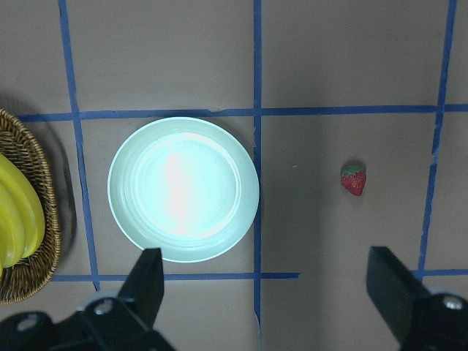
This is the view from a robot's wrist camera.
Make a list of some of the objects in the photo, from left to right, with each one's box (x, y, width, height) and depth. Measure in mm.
1. brown wicker basket: [0, 108, 61, 197]; 484 mm
2. yellow banana: [0, 154, 45, 103]; 430 mm
3. yellow banana: [0, 182, 25, 86]; 410 mm
4. light green plate: [107, 117, 152, 146]; 465 mm
5. red strawberry: [341, 165, 25, 31]; 439 mm

